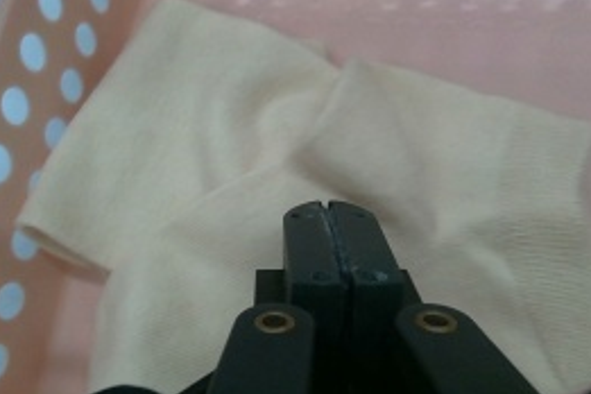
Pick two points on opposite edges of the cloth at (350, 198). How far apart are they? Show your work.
True span ≈ 13.4 cm
Edge pixels: (32, 197), (580, 200)
Span in the image = sqrt((580 - 32)^2 + (200 - 197)^2) = 548 px
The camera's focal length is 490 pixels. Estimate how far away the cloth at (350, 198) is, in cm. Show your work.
Depth = focal length * true span / span in the image = 490 * 13.4 / 548 = 12.0 cm
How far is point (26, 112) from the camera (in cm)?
12.2
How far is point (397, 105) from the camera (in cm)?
13.6
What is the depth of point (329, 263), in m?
0.081
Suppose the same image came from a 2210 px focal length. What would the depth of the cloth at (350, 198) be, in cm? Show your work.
Depth = focal length * true span / span in the image = 2210 * 13.4 / 548 = 54.0 cm
